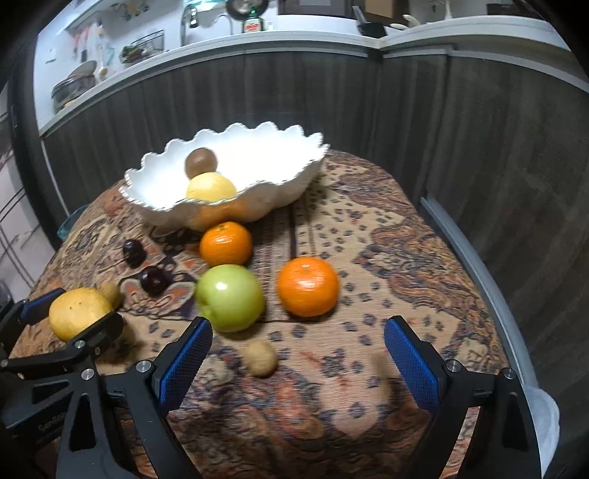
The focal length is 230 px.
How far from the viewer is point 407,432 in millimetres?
96

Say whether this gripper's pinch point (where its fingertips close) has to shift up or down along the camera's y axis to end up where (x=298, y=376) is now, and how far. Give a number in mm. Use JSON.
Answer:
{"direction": "down", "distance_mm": 41}

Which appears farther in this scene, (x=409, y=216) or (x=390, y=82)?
(x=390, y=82)

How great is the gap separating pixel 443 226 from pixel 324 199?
260 millimetres

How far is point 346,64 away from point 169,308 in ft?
2.59

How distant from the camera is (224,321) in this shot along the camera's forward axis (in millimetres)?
135

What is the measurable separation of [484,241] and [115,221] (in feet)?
1.86

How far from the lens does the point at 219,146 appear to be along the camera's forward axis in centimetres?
36.7

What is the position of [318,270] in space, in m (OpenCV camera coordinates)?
(0.015, 0.011, 0.155)

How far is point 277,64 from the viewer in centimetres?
52.9

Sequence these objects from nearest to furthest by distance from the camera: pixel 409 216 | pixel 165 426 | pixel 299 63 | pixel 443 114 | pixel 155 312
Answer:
pixel 165 426, pixel 155 312, pixel 409 216, pixel 443 114, pixel 299 63

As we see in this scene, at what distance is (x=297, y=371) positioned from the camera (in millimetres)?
134

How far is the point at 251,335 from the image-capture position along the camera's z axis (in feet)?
0.51

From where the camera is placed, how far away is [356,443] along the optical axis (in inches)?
3.78

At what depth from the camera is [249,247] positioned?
19.9 cm

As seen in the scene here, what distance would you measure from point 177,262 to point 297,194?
0.472 feet

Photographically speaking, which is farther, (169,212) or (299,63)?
(299,63)

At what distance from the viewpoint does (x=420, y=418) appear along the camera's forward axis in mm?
101

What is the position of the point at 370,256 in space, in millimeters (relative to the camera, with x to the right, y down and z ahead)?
(69, 3, 210)

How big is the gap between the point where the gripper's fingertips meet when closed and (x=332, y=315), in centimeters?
4.6

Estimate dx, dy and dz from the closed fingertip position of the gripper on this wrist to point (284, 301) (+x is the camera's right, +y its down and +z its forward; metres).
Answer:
(-0.010, -0.003, 0.026)

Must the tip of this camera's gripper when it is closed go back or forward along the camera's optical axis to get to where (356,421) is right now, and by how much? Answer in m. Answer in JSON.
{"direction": "back", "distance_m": 0.023}

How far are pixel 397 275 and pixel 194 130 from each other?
0.81 metres

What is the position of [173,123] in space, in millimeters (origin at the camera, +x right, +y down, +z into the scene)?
(-453, -472, 638)

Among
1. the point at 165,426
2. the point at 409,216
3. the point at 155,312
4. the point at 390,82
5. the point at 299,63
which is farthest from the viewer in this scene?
the point at 299,63

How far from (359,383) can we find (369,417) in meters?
0.03
